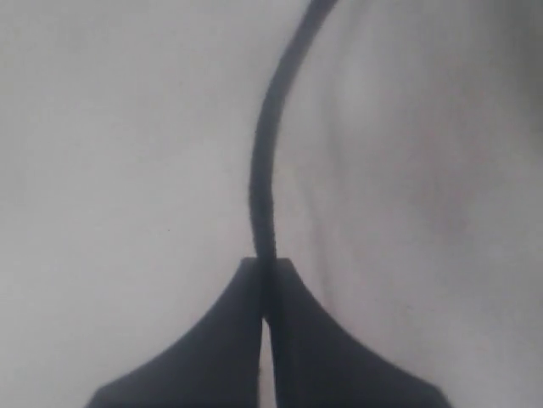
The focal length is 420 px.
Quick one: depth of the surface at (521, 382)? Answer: Approximately 7.2in.
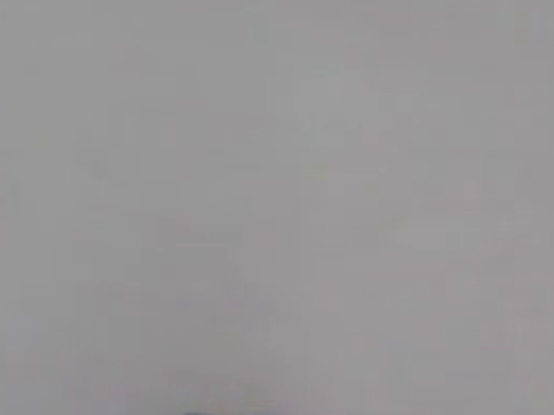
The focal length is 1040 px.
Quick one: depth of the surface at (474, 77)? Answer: Approximately 13.3in.
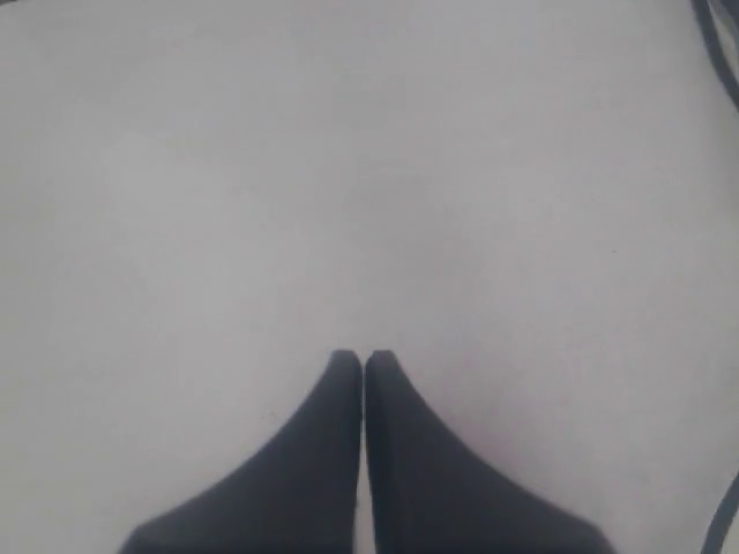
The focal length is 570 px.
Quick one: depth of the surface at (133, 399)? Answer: Approximately 12.6in.
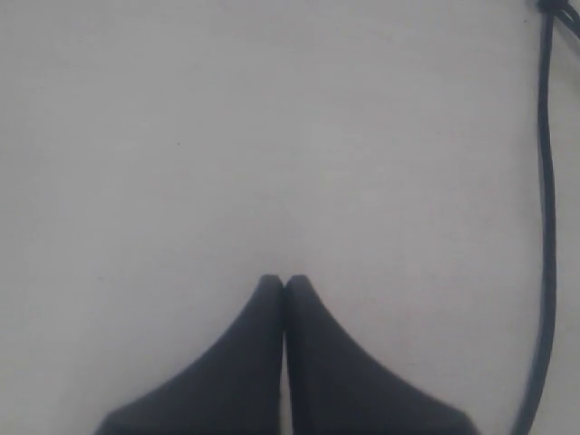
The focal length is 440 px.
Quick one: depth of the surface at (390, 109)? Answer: Approximately 13.5in.
